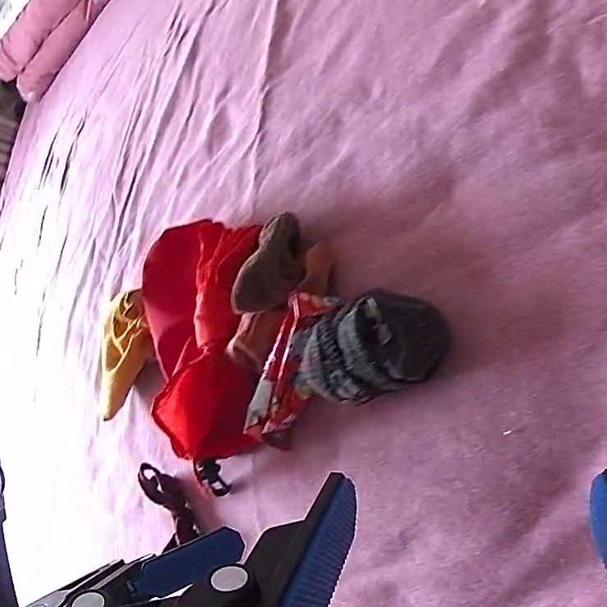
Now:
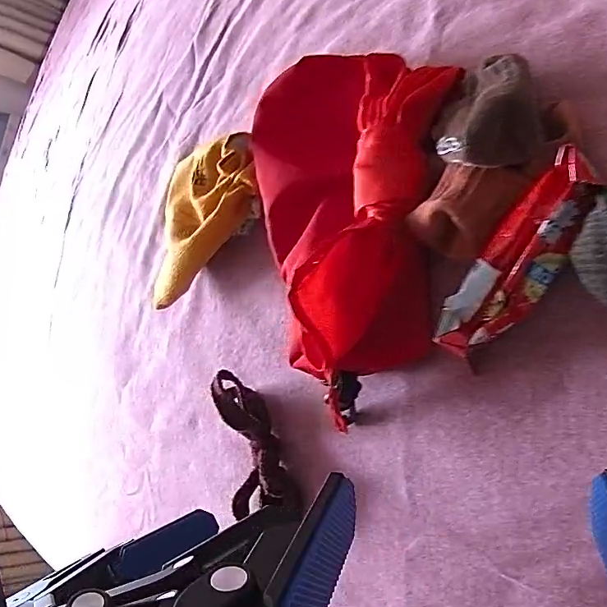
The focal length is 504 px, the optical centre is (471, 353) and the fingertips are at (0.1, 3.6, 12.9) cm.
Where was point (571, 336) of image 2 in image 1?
[335, 418]
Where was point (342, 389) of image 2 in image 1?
[205, 471]
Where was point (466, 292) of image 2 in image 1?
[257, 398]
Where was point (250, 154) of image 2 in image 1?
[142, 306]
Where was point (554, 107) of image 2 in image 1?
[306, 253]
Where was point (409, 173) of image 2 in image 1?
[224, 318]
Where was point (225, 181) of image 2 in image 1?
[131, 325]
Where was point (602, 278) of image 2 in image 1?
[316, 382]
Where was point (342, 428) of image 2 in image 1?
[219, 498]
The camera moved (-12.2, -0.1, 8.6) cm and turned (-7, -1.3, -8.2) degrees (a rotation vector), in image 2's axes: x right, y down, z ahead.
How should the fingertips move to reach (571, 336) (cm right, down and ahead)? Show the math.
In image 1: (335, 418)
Lens distortion: small
With the camera's turn undone = (335, 418) rotated by (7, 1.3, 8.2) degrees = (345, 337)
Disparity in x = 345 − 571 = -226 px
Pixels from centre = 345 − 471 = -126 px
Depth = (focal length × move right − pixels from centre × move ahead) ÷ disparity = (504 × (-12.2) − (-126) × 8.6) ÷ (-226) = (-6148.8 − (-1083.6)) ÷ (-226) = -5065.2 ÷ (-226) = 22.4 cm
Right of the camera = (x − centre x) × depth ÷ focal length = (571 − 471) × 22.4 ÷ 504 = 4.4 cm
Down from the camera = (y − centre y) × depth ÷ focal length = (336 − 353) × 22.4 ÷ 504 = -0.8 cm
From the fingertips = (right, down, depth) − fingertips = (4.4, -0.8, 22.4) − (0.1, 3.6, 12.9) = (4.3, -4.4, 9.5) cm
Between the fingers? no
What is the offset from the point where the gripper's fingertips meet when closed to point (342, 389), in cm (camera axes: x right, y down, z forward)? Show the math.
In image 1: (205, 471)
Lens distortion: too large to triangulate
Depth by eye ≈ 22.8 cm
Right of the camera ≈ -6.0 cm
Down from the camera ≈ 1.7 cm
From the fingertips = (right, down, depth) − fingertips = (-6.0, 1.7, 22.8) − (0.1, 3.6, 12.9) = (-6.1, -1.9, 9.9) cm
Between the fingers? no
